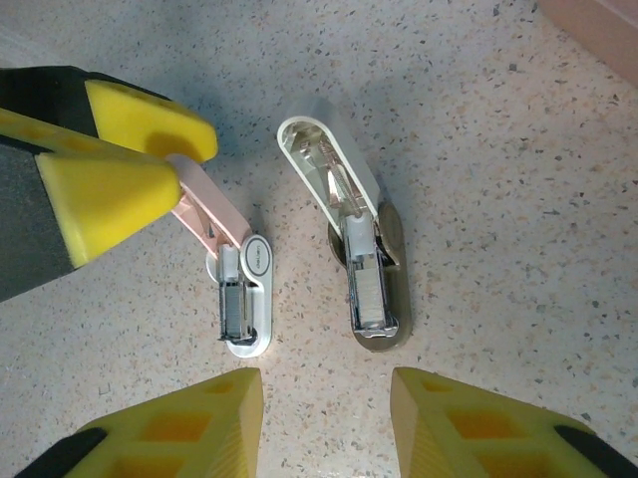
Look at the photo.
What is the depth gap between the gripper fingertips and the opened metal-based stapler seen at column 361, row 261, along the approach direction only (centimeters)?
8.3
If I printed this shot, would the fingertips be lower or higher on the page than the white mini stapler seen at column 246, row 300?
lower
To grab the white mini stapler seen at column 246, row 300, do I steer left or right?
left
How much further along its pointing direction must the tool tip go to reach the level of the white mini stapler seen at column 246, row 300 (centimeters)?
10.8
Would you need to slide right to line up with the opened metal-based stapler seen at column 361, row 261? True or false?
true
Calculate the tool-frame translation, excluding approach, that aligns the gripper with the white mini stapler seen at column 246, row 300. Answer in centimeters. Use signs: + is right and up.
-4.2, -4.9
